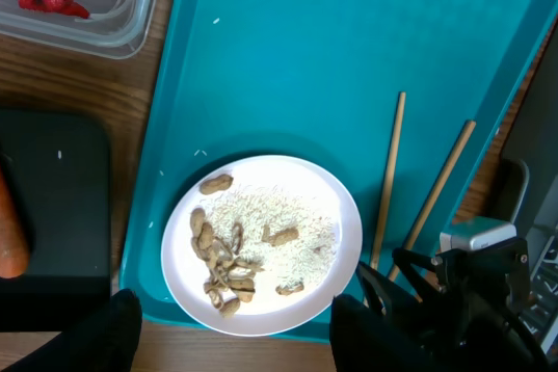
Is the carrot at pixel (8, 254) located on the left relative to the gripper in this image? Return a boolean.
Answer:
True
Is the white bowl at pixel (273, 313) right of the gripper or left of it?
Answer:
Right.
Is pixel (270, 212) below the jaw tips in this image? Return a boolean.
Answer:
False.
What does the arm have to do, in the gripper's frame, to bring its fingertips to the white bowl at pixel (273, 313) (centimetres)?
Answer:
Right by 3.9 cm; down by 19.9 cm; forward by 18.6 cm.
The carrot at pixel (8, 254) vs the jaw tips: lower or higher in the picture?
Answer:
Higher.
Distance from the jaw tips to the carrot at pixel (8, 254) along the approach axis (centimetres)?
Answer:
14.5 cm.
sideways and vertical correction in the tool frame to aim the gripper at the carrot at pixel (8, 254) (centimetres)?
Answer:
Left by 18.1 cm; down by 9.3 cm.
